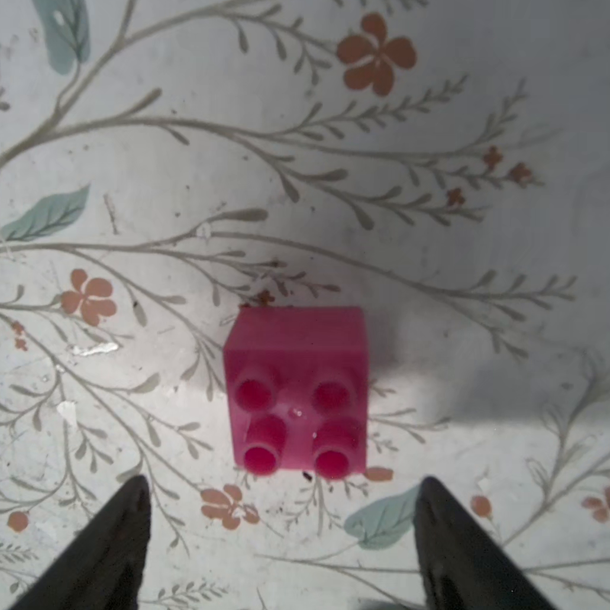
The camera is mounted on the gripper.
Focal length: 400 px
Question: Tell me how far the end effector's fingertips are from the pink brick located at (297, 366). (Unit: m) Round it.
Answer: about 0.03 m

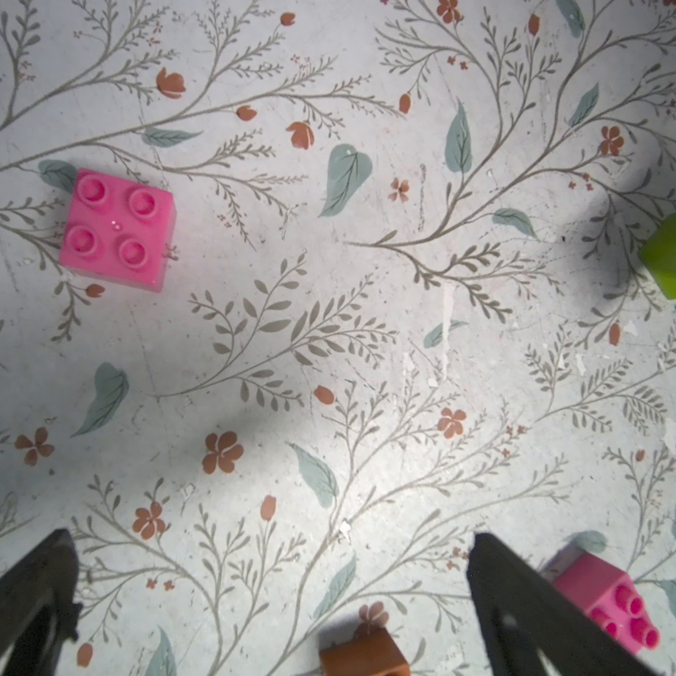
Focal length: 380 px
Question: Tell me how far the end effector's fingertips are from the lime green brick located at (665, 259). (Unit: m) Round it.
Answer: about 0.23 m

